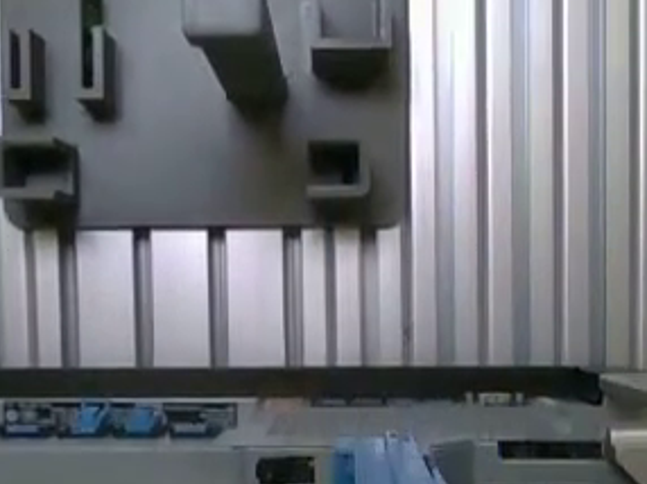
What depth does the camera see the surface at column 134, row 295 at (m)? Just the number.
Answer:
0.472
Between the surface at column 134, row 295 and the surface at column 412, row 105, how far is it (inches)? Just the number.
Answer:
6.9
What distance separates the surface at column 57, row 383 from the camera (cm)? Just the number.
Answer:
44.9
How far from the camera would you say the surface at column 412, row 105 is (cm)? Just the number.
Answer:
47.8
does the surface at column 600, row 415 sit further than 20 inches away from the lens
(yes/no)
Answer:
no
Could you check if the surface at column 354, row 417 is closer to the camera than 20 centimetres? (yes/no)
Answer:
no
